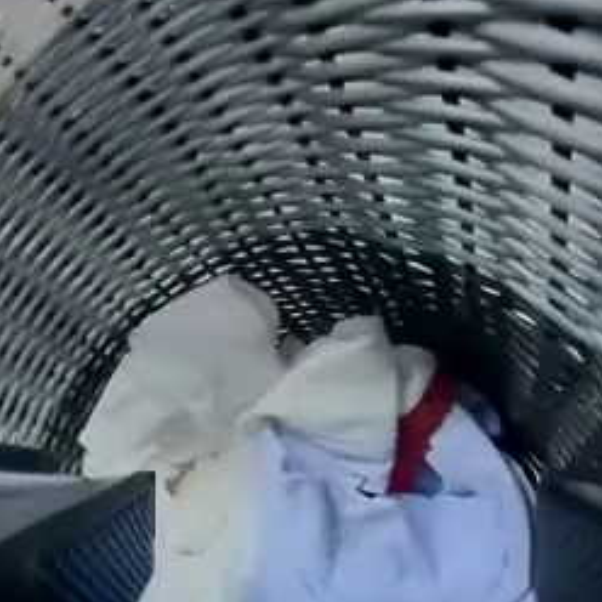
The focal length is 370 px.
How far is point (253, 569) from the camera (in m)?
0.181
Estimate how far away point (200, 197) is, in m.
0.184
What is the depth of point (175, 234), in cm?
20.2
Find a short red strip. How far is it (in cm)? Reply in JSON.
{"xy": [421, 426], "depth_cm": 17.3}
